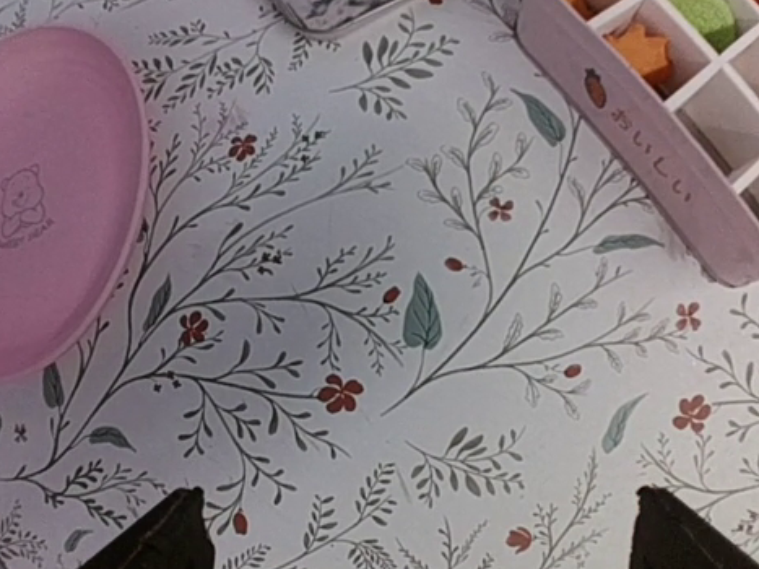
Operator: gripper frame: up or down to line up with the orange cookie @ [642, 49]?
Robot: up
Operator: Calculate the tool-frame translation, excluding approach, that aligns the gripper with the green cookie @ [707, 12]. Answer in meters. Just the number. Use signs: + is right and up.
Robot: 0.137, 0.091
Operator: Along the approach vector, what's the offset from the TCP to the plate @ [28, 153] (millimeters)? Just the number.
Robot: 191
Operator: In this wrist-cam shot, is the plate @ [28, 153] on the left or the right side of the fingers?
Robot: left
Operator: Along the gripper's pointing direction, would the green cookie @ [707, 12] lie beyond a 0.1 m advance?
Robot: Yep
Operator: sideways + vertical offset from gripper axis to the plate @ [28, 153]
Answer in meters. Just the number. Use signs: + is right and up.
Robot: -0.222, 0.023
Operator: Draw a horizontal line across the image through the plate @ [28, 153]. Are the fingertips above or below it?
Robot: Below
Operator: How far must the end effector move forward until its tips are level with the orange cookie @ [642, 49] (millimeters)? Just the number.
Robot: 177
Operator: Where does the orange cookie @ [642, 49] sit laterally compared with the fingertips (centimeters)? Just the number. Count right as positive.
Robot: 9.8
